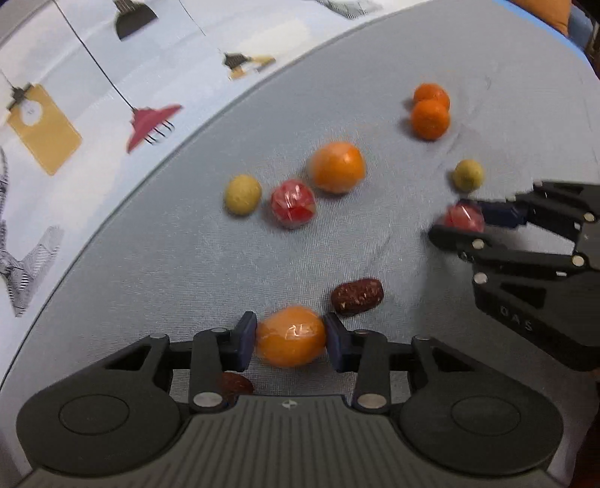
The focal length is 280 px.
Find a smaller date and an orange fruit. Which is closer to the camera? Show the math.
Smaller date: at (361, 295), depth ≈ 15.1 cm
Orange fruit: at (290, 338), depth ≈ 12.8 cm
Depths: 12.8 < 15.1
Closer to the camera: orange fruit
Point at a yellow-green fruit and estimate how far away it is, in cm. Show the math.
Location: (242, 192)
Endpoints: (233, 213), (251, 176)
Apparent span = sqrt((251 - 233)^2 + (213 - 176)^2) = 41 px
Actual span ≈ 2.9 cm
Distance from the camera = focal length * actual span / apparent span = 280 * 2.9 / 41 = 19.8 cm
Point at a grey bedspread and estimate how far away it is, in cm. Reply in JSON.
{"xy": [180, 268], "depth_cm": 18.9}
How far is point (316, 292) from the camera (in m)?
0.170
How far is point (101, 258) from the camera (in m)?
0.202
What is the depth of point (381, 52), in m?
0.271
